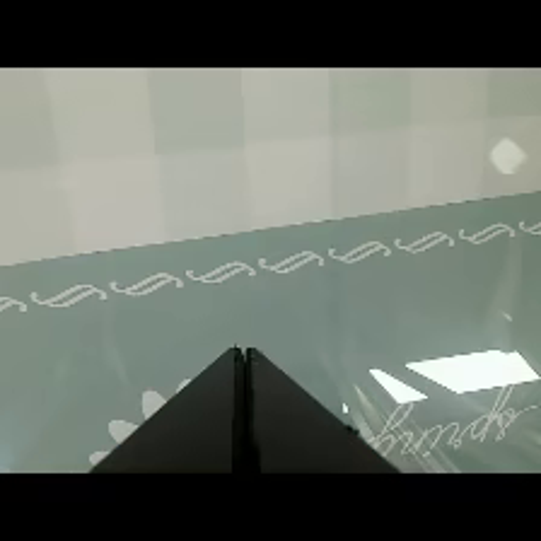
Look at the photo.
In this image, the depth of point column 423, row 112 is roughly 26.4 centimeters.
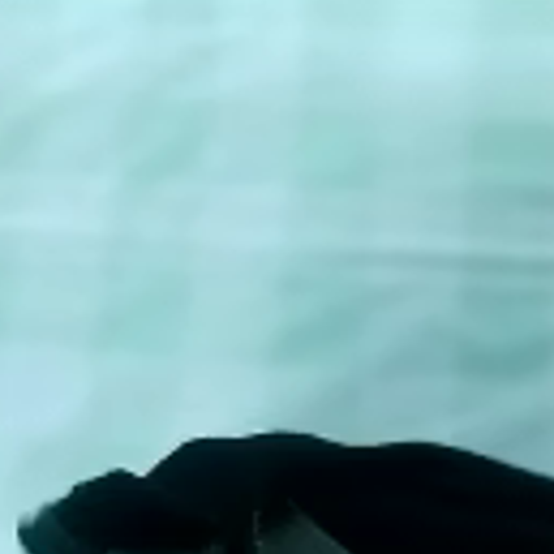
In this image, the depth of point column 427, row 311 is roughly 44.1 centimeters.
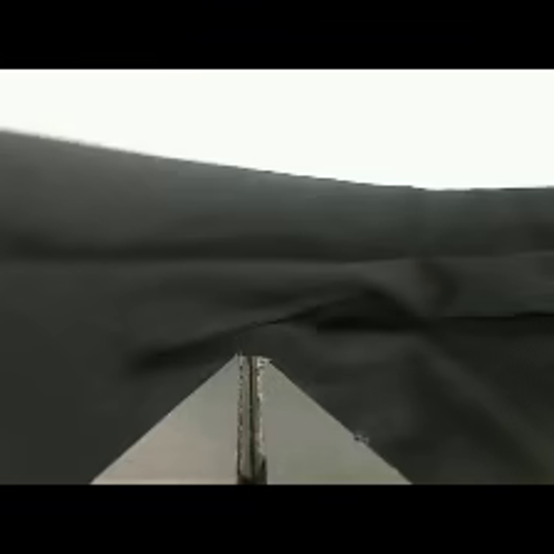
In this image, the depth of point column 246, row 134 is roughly 28.7 centimeters.
